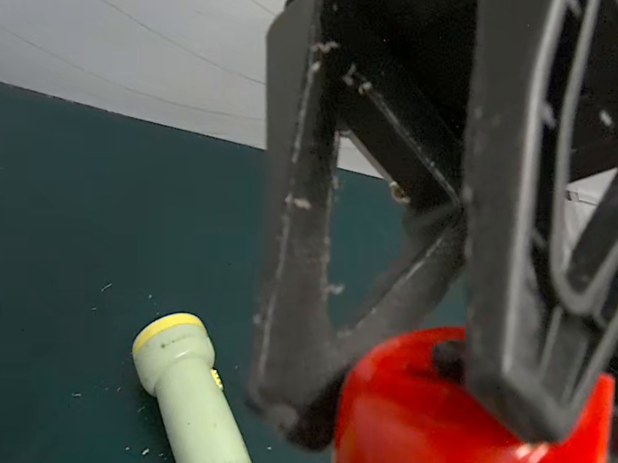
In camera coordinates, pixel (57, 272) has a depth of 50.6 cm.
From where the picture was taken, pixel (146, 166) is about 61.7 cm away.
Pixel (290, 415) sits 8.5 cm from the camera.
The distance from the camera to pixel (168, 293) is 49.8 cm.
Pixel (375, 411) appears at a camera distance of 7.5 cm.
